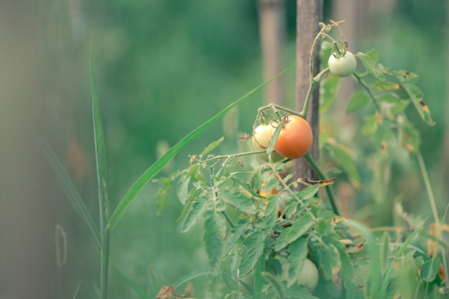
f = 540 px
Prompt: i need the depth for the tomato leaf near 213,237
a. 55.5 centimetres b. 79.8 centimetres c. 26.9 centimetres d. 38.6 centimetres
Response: a

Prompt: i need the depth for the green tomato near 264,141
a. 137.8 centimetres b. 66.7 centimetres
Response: b

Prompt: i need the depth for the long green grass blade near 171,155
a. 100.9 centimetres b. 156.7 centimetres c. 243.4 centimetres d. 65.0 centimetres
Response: d

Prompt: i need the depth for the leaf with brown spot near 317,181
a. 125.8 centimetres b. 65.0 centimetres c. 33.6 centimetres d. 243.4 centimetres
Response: b

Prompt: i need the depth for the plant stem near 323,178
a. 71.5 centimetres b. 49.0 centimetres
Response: a

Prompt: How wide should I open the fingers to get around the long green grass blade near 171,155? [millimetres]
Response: 9 millimetres

